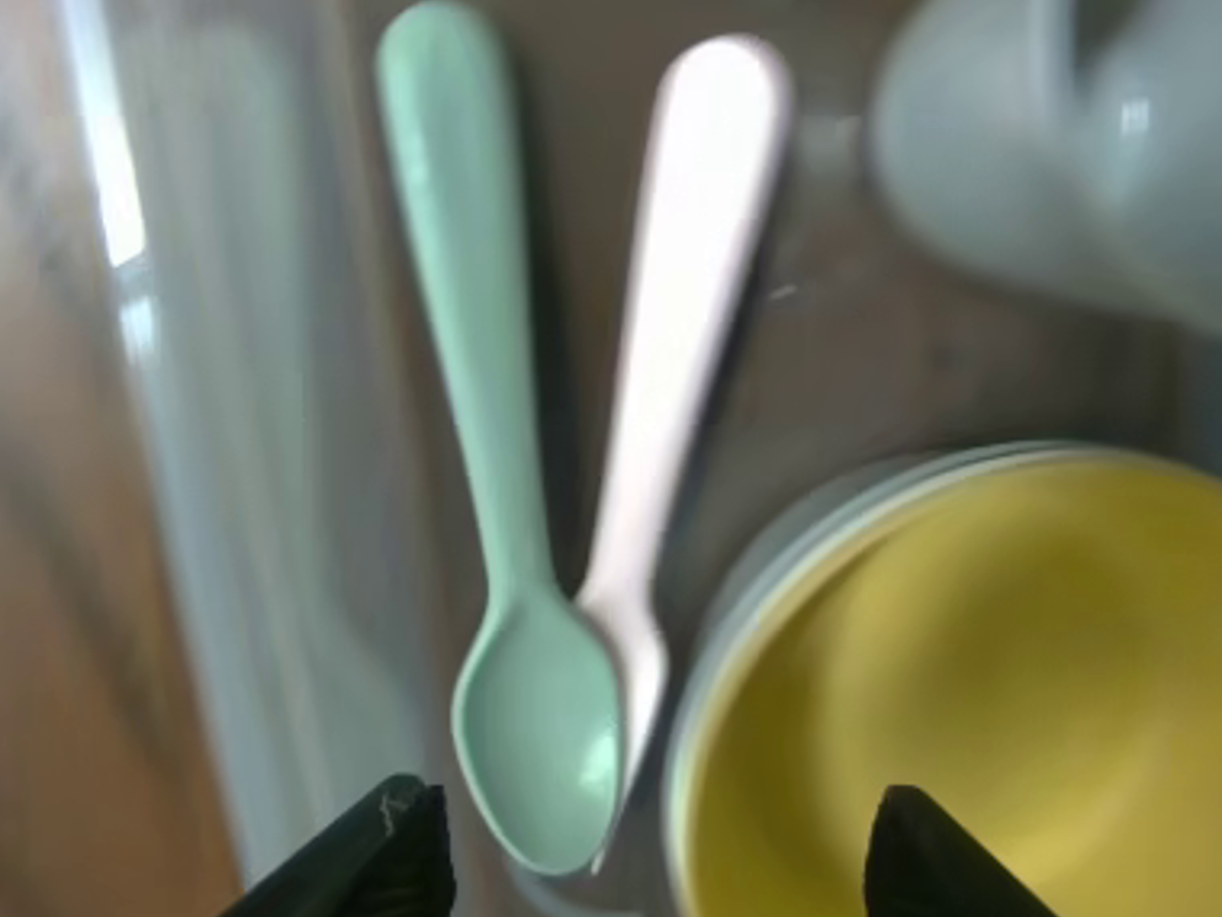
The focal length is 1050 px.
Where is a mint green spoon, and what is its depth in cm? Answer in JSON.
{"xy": [490, 426], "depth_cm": 19.7}
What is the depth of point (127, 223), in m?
0.188
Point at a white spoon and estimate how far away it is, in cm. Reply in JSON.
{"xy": [680, 297], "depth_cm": 19.5}
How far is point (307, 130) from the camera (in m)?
0.189
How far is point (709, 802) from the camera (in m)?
0.175
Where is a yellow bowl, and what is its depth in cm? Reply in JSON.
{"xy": [1075, 748], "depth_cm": 21.4}
